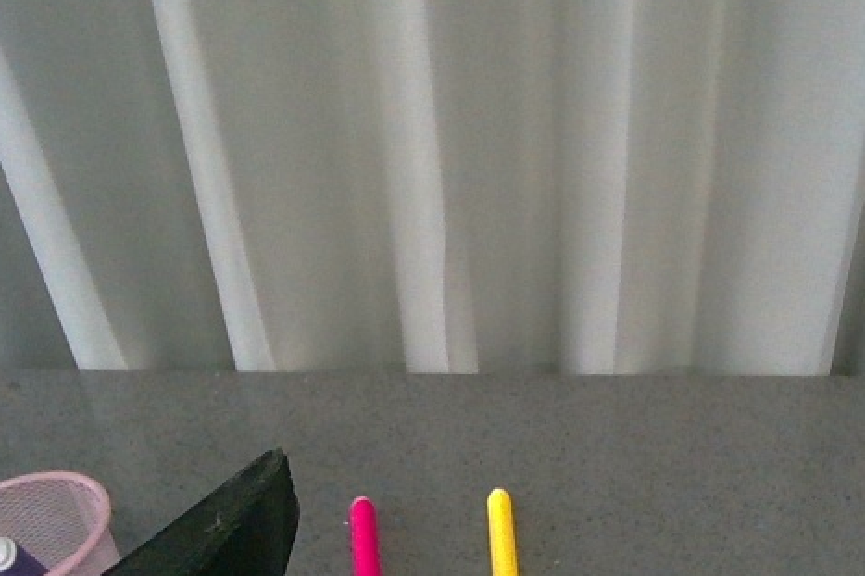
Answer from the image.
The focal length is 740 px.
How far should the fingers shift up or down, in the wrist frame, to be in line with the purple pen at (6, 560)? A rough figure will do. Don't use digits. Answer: down by twenty-two centimetres
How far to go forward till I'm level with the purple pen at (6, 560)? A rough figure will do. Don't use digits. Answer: seventeen centimetres
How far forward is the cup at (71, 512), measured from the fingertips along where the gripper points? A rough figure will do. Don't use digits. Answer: twenty-one centimetres
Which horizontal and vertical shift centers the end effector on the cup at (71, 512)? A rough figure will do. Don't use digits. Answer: left by twenty-five centimetres and down by twenty-two centimetres
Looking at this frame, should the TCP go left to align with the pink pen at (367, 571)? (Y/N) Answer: Y
